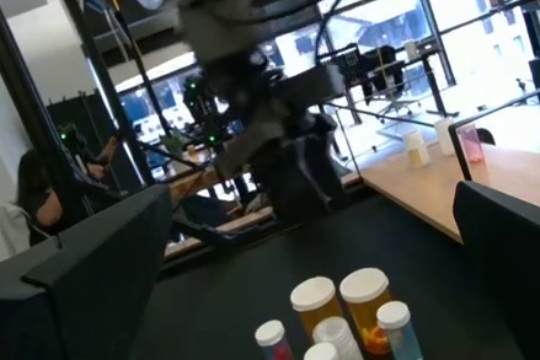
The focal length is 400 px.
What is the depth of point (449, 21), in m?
3.79
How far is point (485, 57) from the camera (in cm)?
370.3
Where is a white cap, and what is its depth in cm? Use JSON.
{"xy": [364, 284], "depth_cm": 37.0}
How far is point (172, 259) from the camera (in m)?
0.79
